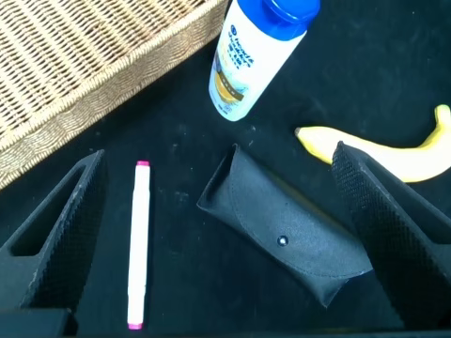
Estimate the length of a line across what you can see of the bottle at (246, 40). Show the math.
True span ≈ 5.3 cm
Endpoints: (224, 24), (281, 66)
Apparent span = √((281 − 224)² + (66 − 24)²) = 71 px
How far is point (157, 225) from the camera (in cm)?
29.6
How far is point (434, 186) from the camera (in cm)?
33.4
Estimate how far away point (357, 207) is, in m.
0.104
